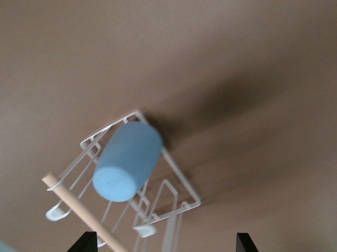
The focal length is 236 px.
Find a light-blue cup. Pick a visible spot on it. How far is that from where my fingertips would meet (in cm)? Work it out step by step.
Where the fingertips would meet: pixel (167, 236), depth: about 16.4 cm
Light-blue cup: pixel (128, 161), depth: about 28.5 cm
Forward = object depth - fingertip depth = 28.5 - 16.4 = 12.1 cm
Right of the fingertips: about -5.5 cm
Down from the fingertips: about -4.5 cm
Total distance = sqrt(forward^2 + right^2 + down^2) = sqrt(12.1^2 + (-5.5)^2 + (-4.5)^2) = 14.0 cm
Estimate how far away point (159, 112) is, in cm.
38.5
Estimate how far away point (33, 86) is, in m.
0.385
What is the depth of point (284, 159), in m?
0.406
